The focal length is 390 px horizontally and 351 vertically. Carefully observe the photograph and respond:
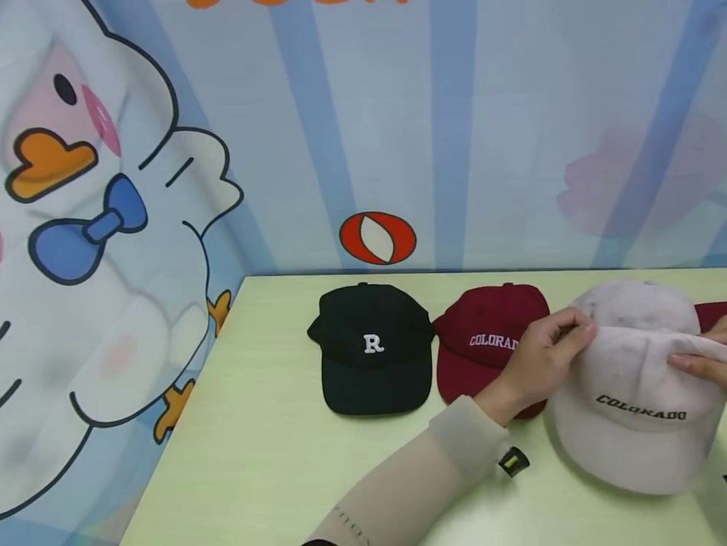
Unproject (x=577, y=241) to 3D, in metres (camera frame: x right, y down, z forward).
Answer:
(0.377, -0.062, 0.666)

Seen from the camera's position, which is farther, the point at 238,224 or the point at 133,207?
the point at 238,224

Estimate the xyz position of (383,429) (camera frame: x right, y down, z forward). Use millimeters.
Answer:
(29, 239, 541)

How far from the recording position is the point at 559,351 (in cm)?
37.8

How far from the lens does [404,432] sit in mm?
534

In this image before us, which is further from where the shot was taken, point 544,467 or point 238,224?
point 238,224

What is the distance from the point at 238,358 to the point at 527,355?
462 mm

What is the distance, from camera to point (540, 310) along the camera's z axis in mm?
553

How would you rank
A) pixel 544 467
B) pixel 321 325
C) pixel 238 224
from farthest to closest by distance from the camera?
pixel 238 224
pixel 321 325
pixel 544 467

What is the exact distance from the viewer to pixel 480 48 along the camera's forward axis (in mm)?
460

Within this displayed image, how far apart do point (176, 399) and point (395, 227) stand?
45.5 centimetres

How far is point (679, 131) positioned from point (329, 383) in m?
0.632

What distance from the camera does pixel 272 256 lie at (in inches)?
30.61

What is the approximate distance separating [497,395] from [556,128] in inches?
15.86

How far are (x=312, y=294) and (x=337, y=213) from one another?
0.192 meters

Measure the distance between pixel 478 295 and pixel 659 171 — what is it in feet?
1.082

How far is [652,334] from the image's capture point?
0.359m

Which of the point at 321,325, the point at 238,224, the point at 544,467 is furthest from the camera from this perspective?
the point at 238,224

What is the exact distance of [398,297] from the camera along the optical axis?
2.059 feet

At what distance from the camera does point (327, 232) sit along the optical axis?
0.725 meters

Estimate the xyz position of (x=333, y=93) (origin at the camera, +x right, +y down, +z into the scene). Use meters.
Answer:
(-0.039, -0.262, 0.525)

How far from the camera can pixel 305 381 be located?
2.016 feet
